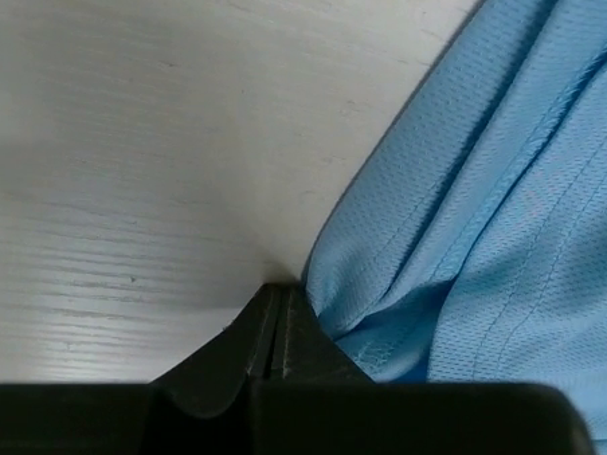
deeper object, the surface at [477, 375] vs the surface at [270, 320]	surface at [477, 375]
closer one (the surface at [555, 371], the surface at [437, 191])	surface at [437, 191]
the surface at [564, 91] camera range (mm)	104
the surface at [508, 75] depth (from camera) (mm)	100
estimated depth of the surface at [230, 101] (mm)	98
